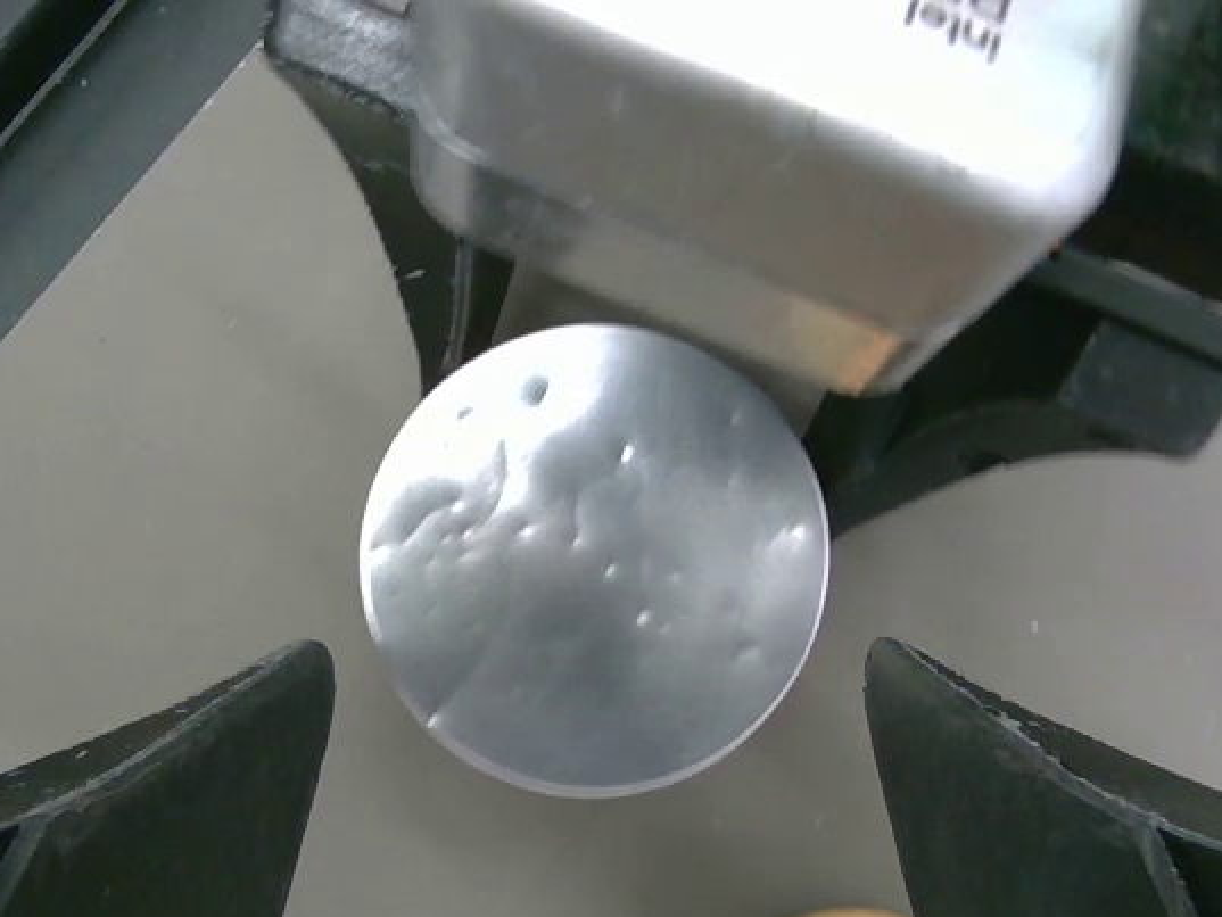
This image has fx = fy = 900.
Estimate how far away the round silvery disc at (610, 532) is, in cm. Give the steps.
True size ≈ 8.0 cm
Edges: (473, 761), (713, 361)
Size in pixels = √((713 - 473)² + (761 - 361)²) = 466 px
Depth = focal length · true size / size in pixels = 900 · 8.0 / 466 = 15.5 cm
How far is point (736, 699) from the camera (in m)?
0.156
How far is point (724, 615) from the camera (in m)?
0.155
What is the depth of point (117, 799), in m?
0.086
